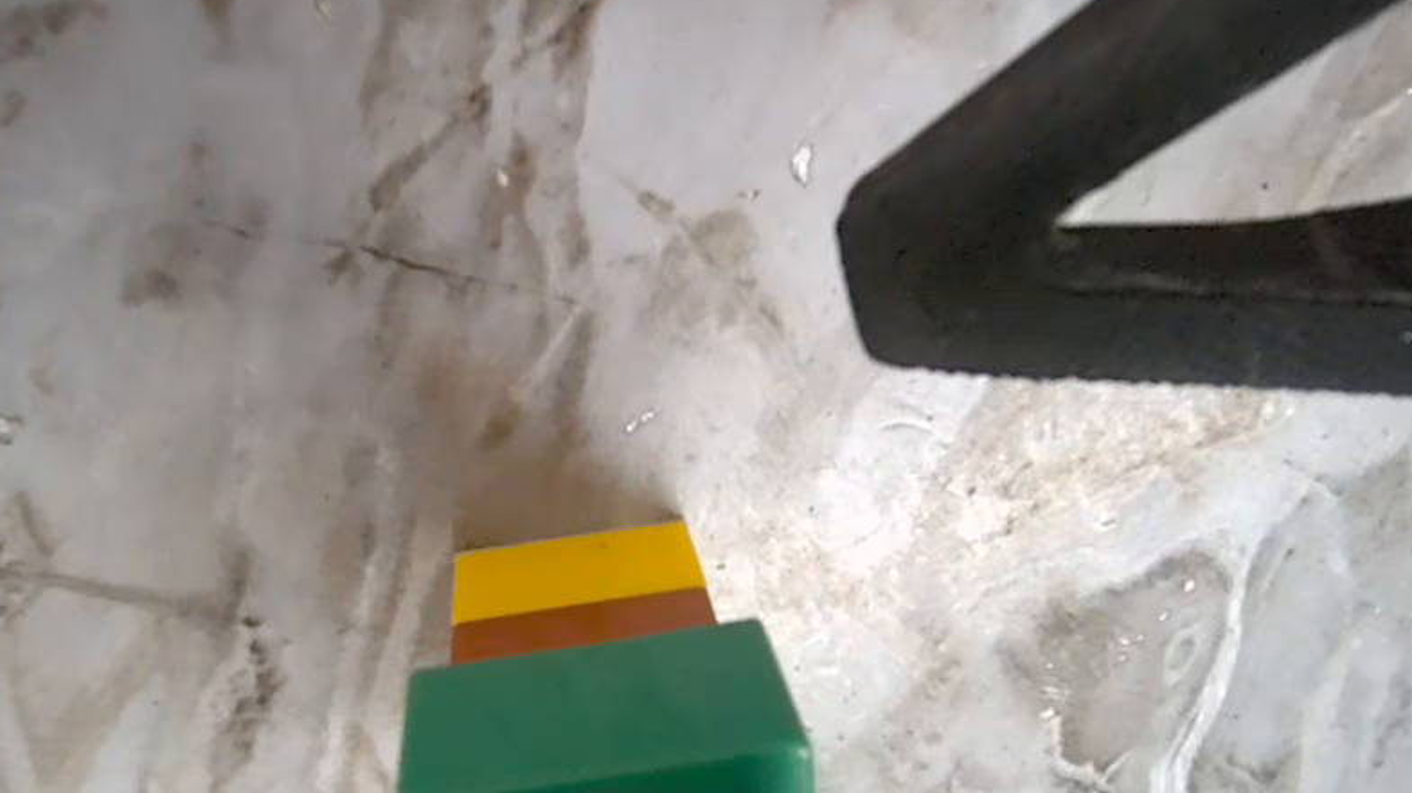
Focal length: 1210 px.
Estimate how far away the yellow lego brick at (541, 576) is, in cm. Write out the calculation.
True size ≈ 3.1 cm
Edge pixels: (455, 589), (697, 554)
Size in the image = sqrt((697 - 455)^2 + (589 - 554)^2) = 245 px
Distance from the camera = focal length * true size / size in the image = 1210 * 3.1 / 245 = 15.3 cm
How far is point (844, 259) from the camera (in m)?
0.093
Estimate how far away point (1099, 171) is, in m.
0.086
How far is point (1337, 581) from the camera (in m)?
0.181
